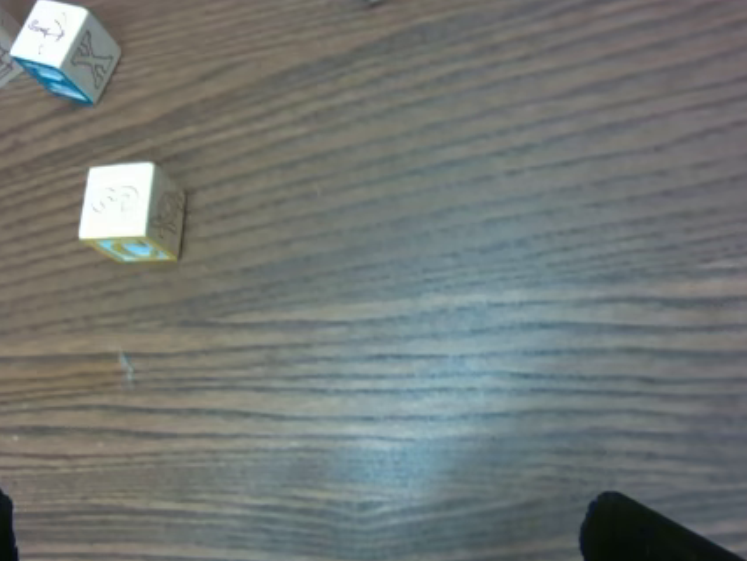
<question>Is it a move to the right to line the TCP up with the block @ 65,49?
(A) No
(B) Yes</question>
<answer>(A)</answer>
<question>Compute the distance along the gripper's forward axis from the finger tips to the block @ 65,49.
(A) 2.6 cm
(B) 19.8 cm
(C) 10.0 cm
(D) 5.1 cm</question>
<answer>(B)</answer>
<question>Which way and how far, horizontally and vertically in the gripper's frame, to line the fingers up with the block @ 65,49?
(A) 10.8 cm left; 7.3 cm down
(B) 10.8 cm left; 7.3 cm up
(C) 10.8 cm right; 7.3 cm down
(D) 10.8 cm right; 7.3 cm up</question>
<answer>(B)</answer>
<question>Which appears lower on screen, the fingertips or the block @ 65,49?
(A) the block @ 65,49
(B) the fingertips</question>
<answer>(B)</answer>
